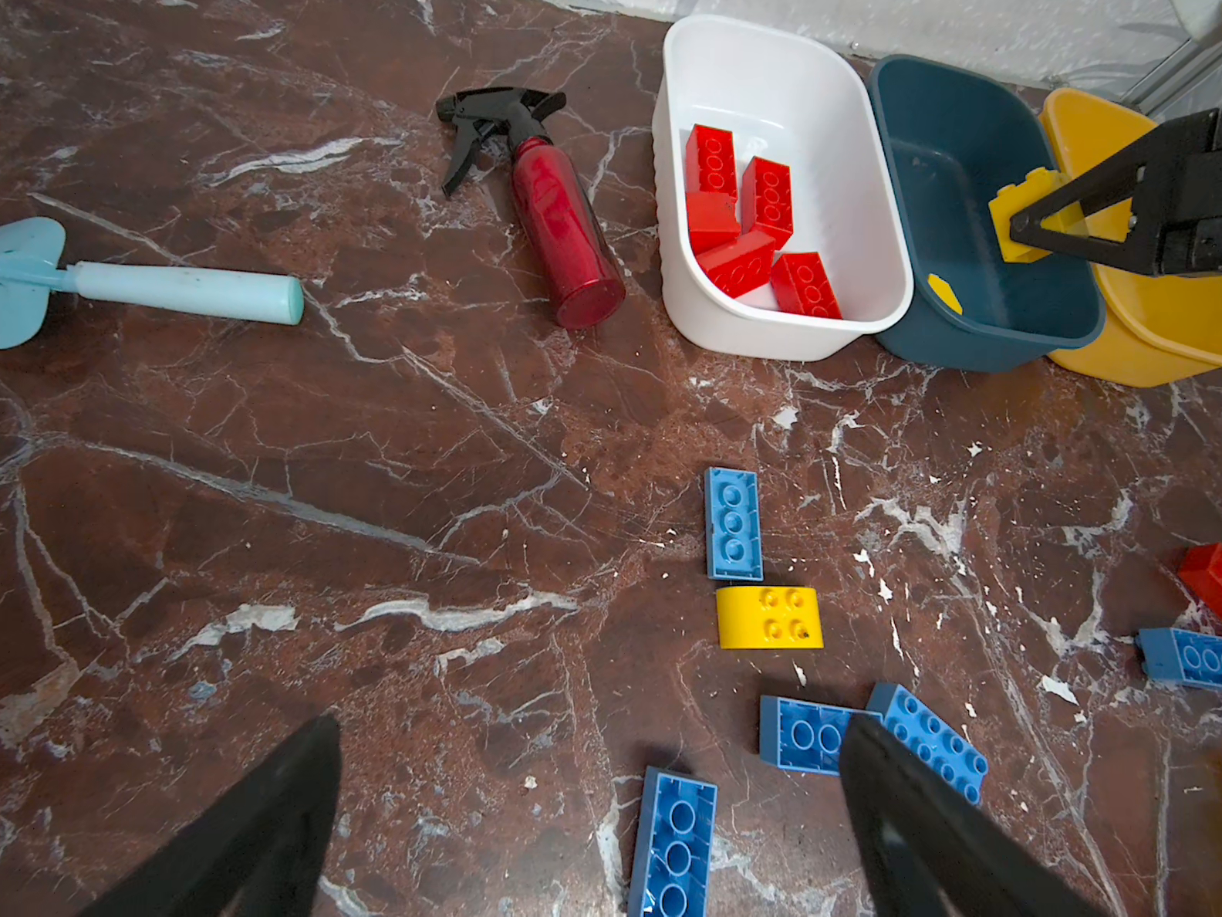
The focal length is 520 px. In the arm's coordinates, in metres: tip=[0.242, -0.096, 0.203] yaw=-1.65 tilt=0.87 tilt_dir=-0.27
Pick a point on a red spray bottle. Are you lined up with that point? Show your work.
Red spray bottle: pixel (491, 111)
Spot straight below the gripper: (502, 702)
Offset right in the image ≈ -0.030 m
Offset up in the image ≈ 0.356 m
Image right, in the arm's axes = (cos(yaw), sin(yaw)) = (cos(-1.65), sin(-1.65)) = (-0.079, -0.997)
Image up, in the arm's axes = (-sin(yaw), cos(yaw)) = (0.997, -0.079)
Move = offset right * image right + offset up * image up = -0.030 * (-0.079, -0.997) + 0.356 * (0.997, -0.079) = (0.357, 0.002) m
Goal = tip + move = (0.242, -0.096) + (0.357, 0.002) = (0.599, -0.094) m
Distance to move = sqrt(0.357^2 + 0.002^2) = 0.357 m
Lined up (within 0.02 m)? 0.357 >= 0.02, so no
